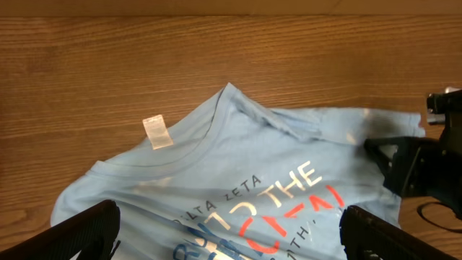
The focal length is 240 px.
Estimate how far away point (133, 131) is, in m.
0.314
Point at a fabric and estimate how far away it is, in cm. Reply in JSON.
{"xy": [240, 194], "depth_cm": 31.9}
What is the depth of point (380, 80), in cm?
40.2
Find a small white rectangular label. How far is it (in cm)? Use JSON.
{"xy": [153, 123], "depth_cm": 32.0}
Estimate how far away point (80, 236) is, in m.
0.072
